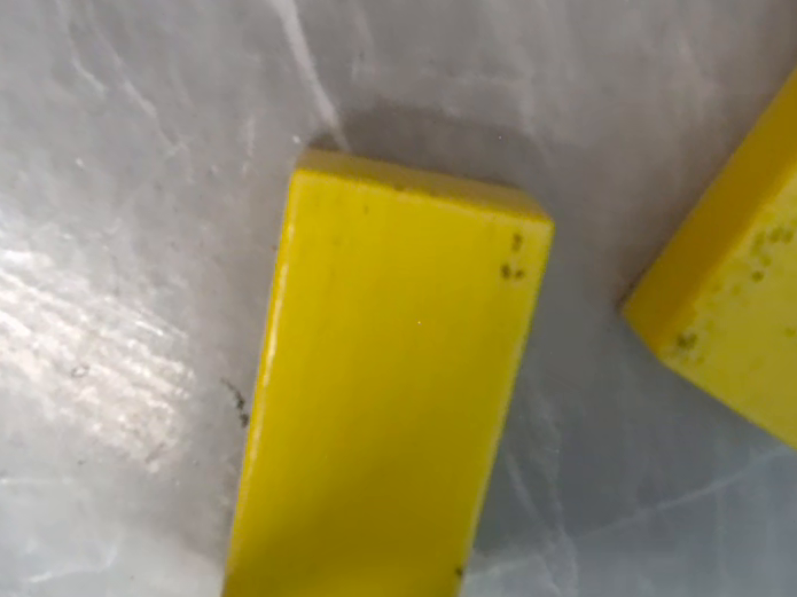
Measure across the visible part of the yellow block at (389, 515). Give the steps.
Real size ≈ 2.9 cm
Edges: (238, 487), (475, 531)
Size in pixels = √((475 − 238)² + (531 − 487)²) = 241 px
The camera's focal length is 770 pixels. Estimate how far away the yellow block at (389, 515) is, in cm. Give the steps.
Distance = focal length × real size / size in pixels = 770 × 2.9 / 241 = 9.3 cm
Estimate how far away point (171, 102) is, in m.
0.096
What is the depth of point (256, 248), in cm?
10.1
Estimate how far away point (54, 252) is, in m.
0.101
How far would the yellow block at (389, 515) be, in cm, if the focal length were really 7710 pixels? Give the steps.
Distance = focal length × real size / size in pixels = 7710 × 2.9 / 241 = 92.8 cm
